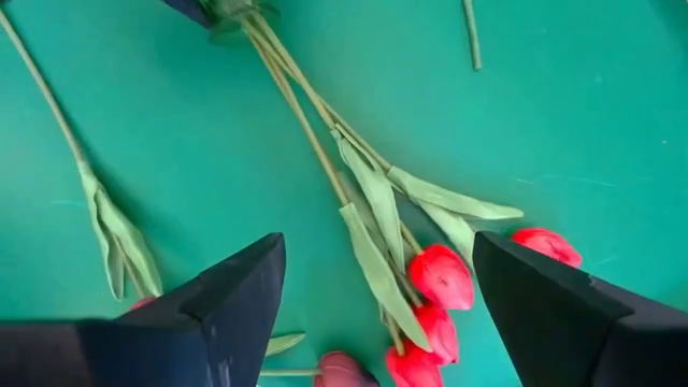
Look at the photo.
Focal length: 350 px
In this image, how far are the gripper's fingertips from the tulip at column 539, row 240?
Something like 0.173 meters.

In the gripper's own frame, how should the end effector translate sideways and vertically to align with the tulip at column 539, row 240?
Move the gripper 0.121 meters right and 0.057 meters down.

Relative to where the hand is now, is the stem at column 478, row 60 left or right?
Right, I think.

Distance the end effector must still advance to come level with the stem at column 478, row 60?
Roughly 0.170 meters.

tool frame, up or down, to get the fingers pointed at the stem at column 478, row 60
To aim directly at the stem at column 478, row 60, the end effector must shift, in its own frame, up.

